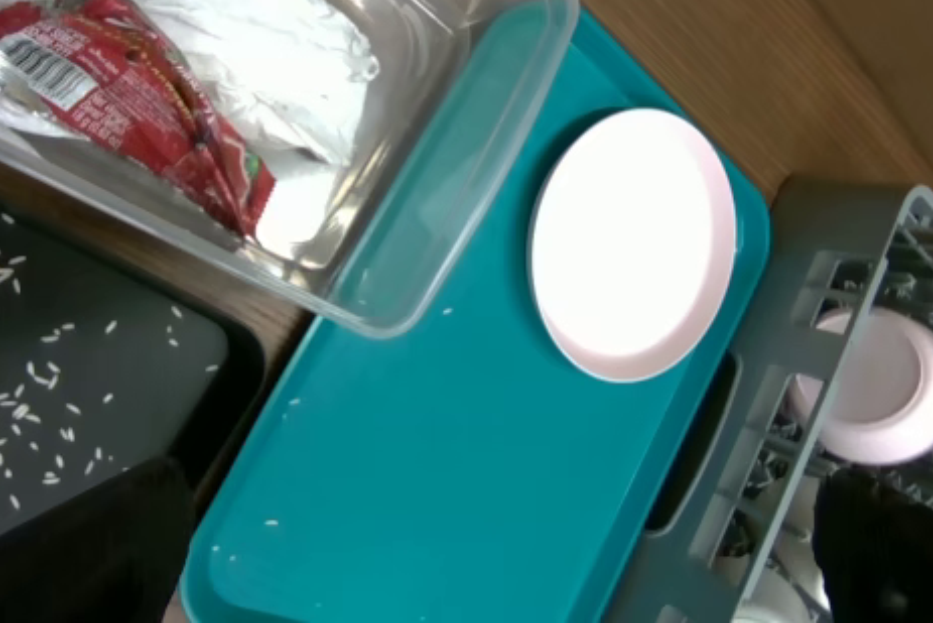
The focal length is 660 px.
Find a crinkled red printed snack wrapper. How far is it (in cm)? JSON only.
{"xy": [89, 65], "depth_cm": 24.5}
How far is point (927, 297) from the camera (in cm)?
62.9
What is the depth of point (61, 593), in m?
0.068
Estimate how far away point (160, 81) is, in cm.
26.0
